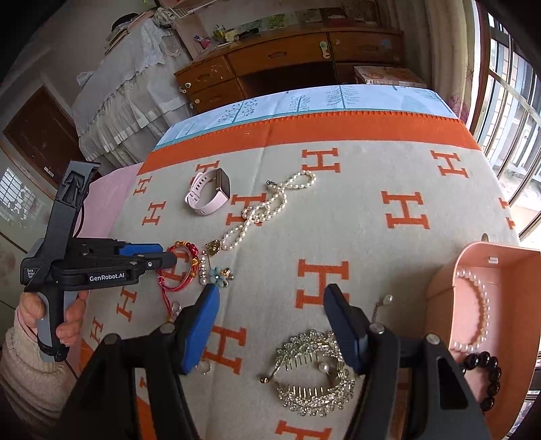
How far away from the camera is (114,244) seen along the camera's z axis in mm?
199

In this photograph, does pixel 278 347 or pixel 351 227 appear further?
pixel 351 227

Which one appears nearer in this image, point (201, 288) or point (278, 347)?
point (278, 347)

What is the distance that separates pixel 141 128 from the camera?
1053 millimetres

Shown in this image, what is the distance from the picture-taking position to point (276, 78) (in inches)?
34.06

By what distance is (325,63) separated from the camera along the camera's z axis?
0.705 metres

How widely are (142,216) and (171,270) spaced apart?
0.147 m

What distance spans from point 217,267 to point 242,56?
3.371ft

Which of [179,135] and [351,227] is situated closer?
[351,227]

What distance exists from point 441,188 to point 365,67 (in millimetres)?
722

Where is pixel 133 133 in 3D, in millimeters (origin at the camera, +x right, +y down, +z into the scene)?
(-983, -712, 1104)

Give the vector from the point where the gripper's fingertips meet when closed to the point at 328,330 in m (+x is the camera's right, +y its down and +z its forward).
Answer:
(0.046, 0.042, 0.021)

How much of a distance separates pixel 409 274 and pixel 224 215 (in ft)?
0.679

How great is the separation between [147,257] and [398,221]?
25.5 cm

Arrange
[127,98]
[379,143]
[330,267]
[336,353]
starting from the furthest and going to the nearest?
1. [127,98]
2. [379,143]
3. [330,267]
4. [336,353]

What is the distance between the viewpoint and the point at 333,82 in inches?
31.55

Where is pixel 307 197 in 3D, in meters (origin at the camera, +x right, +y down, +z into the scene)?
(0.039, -0.038, 0.216)

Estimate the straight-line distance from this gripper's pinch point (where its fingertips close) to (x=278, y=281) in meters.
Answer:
0.055

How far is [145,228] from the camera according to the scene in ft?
0.941

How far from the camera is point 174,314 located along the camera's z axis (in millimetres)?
198

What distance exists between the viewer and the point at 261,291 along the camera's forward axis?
7.24 inches

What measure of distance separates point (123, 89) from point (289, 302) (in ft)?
5.192

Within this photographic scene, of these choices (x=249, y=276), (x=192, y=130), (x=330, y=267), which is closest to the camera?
(x=330, y=267)

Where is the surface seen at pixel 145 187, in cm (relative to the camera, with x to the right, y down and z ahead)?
(-25.1, -9.1, 35.0)

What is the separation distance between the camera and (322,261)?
0.180m

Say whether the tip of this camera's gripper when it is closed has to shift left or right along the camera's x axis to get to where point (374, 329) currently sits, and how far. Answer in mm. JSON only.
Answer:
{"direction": "right", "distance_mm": 42}

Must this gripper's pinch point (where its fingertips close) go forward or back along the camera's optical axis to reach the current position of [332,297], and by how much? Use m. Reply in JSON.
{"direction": "back", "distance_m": 0.028}
